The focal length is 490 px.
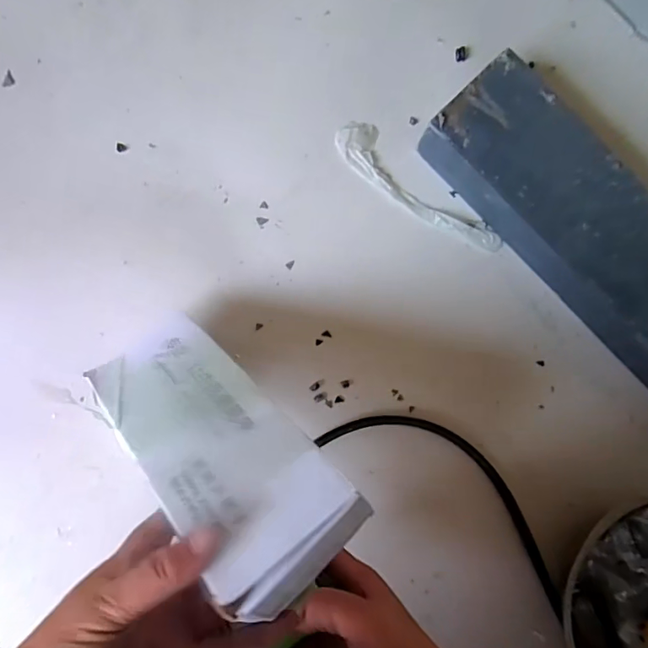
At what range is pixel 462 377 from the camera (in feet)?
1.52

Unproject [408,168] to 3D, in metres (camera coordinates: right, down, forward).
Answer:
(0.082, -0.150, 0.475)

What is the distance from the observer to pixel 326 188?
0.46 metres

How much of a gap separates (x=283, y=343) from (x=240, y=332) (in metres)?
0.04

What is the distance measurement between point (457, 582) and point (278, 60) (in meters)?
0.51

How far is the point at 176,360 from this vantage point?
1.190ft

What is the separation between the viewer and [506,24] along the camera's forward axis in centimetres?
49.5

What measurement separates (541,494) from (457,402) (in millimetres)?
113

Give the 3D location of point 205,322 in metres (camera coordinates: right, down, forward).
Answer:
(-0.104, -0.001, 0.433)

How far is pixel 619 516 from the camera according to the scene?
0.40m

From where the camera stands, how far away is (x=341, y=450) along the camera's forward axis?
0.44m

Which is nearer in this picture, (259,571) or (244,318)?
(259,571)

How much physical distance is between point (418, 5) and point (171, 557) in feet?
1.71

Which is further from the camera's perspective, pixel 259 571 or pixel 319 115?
pixel 319 115

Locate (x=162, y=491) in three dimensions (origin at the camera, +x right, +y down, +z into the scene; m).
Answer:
(-0.094, 0.097, 0.286)

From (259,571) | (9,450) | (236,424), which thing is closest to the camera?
(259,571)

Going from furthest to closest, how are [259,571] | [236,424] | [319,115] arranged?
[319,115], [236,424], [259,571]

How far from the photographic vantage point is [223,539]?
0.26m

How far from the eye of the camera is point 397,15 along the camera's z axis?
48.2 centimetres

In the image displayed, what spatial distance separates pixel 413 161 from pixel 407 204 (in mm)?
45

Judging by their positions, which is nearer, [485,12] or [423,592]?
[423,592]

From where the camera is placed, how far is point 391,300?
18.07 inches

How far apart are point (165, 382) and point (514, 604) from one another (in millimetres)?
370
